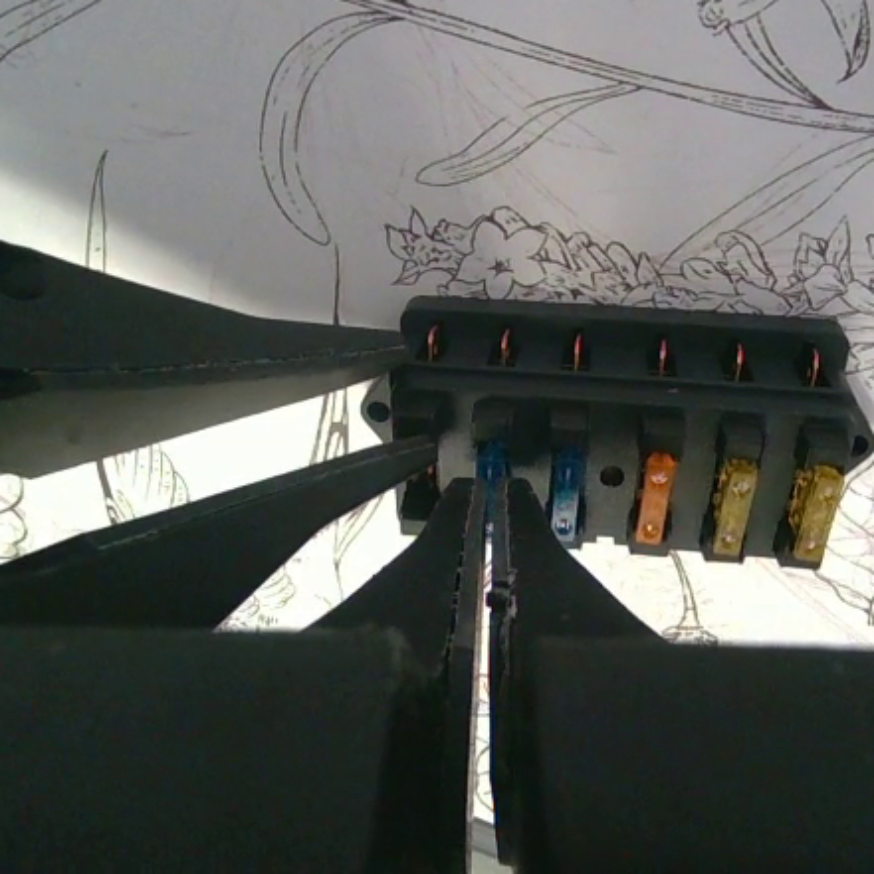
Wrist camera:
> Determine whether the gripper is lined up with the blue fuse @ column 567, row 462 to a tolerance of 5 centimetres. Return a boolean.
True
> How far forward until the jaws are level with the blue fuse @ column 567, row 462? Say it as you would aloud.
One centimetre.
